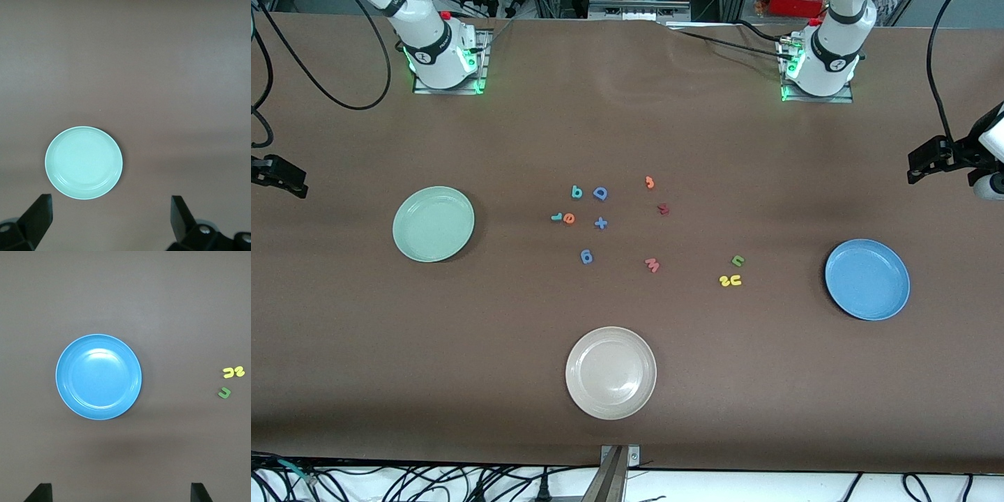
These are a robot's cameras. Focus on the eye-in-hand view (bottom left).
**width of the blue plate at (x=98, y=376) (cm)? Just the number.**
19.8

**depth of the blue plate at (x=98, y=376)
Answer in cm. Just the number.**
55.6

